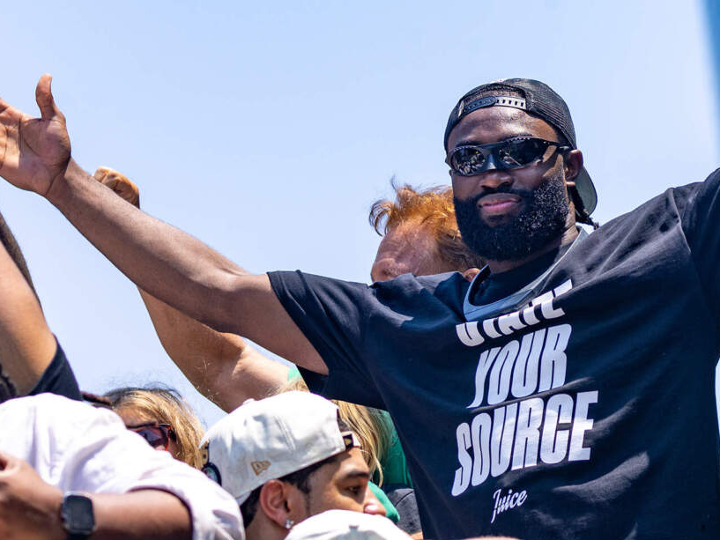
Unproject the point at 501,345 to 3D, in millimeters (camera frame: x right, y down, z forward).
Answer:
(306, 164, 4597)

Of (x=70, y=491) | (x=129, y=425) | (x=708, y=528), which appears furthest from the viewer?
(x=129, y=425)

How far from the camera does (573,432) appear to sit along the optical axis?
4.36 metres

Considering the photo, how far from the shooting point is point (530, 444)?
4392mm

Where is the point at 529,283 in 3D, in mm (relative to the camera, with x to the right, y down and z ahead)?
(379, 30, 4752)

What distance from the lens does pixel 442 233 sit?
19.3ft

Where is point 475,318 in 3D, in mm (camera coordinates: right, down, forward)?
(256, 107, 4697)

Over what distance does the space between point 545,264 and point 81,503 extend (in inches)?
77.8

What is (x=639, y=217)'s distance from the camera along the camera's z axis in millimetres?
4707

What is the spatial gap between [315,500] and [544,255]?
849 mm

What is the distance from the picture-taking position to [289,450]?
436 centimetres

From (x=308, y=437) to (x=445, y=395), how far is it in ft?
1.34

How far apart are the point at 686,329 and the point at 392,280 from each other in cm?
83

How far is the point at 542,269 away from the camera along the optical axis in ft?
15.7

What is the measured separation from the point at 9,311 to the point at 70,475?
1031 millimetres

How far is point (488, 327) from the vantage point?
181 inches

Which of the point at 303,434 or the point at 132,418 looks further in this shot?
the point at 132,418

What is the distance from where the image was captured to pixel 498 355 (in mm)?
4590

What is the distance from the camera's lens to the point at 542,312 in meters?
4.53

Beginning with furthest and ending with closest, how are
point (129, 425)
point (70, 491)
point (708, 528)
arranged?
point (129, 425) > point (708, 528) > point (70, 491)

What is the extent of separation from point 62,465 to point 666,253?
62.6 inches

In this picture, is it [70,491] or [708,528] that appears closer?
[70,491]

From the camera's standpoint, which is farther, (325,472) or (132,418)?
(132,418)
